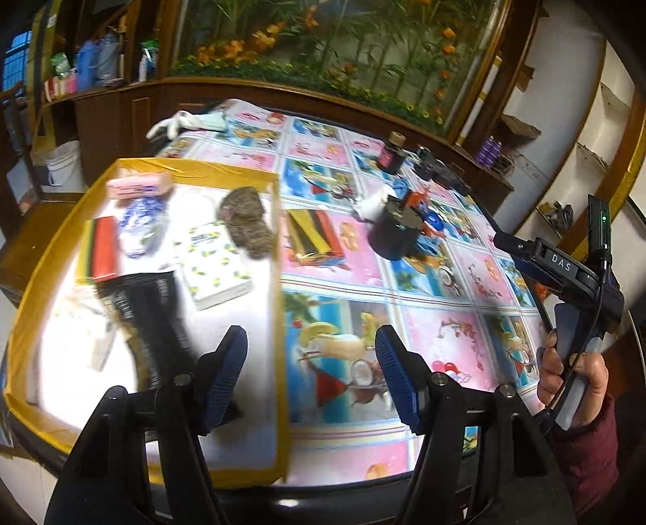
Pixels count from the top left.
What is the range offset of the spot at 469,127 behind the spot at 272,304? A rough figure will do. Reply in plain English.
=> by 105 cm
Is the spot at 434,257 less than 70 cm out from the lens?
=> Yes.
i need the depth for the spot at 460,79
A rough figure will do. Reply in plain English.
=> The depth is 100 cm.
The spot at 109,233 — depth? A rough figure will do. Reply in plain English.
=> Roughly 19 cm.
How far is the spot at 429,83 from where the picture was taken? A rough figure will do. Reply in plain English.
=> That's 107 cm.
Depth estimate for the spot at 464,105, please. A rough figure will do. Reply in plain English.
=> 108 cm or so.
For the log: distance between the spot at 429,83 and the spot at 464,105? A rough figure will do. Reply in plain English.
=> Approximately 25 cm.
